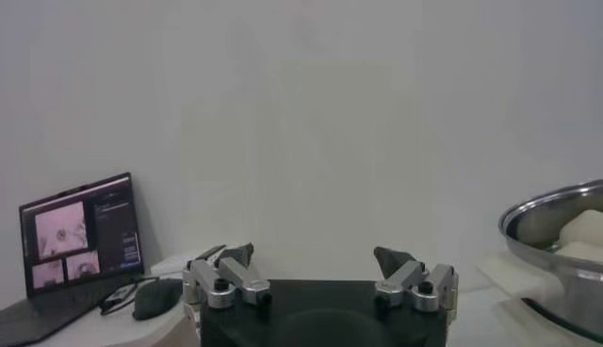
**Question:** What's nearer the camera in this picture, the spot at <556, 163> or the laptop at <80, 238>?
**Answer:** the spot at <556, 163>

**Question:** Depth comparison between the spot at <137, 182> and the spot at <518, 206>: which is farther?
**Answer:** the spot at <137, 182>

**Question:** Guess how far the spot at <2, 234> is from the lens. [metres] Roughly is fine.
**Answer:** about 0.87 m

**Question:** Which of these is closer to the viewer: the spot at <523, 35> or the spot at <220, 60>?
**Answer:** the spot at <523, 35>

